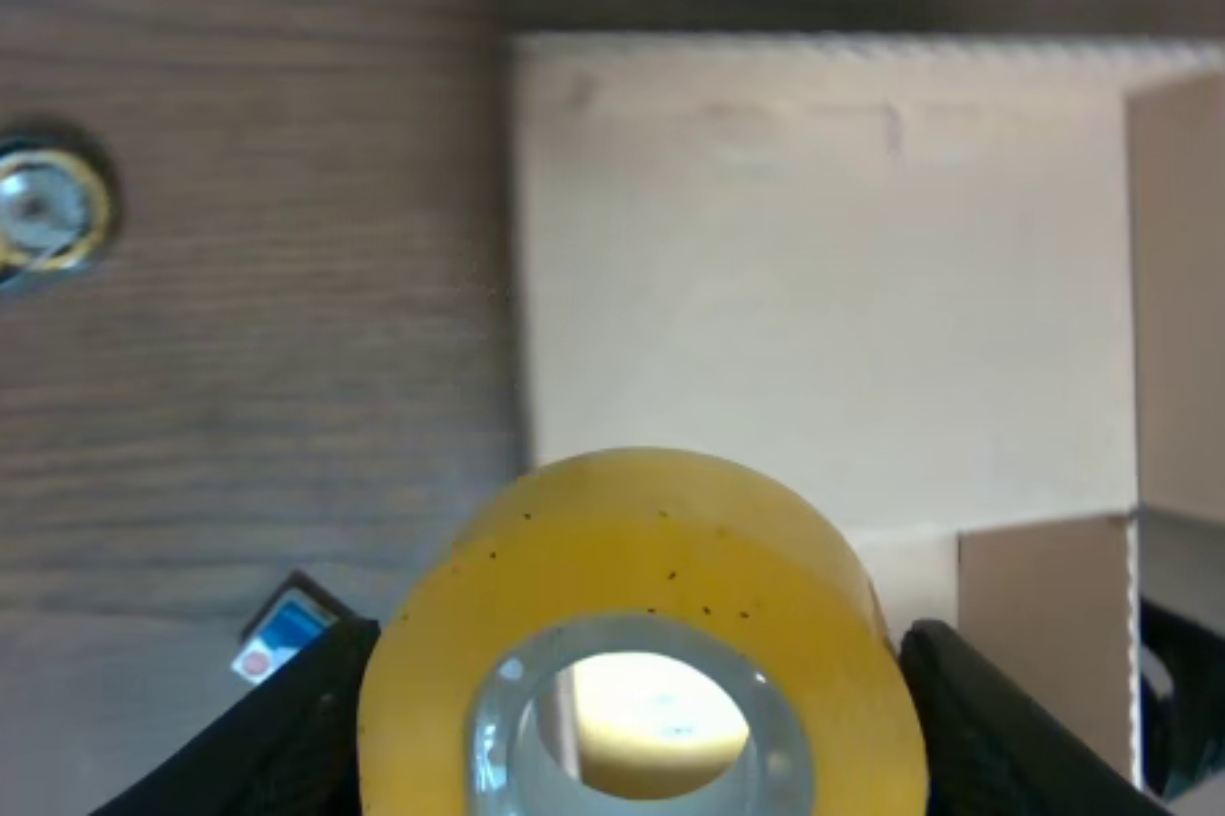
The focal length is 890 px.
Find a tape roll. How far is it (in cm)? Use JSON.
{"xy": [646, 550], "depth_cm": 7.7}
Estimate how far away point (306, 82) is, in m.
0.316
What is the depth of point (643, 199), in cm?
24.2
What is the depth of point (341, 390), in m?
0.325
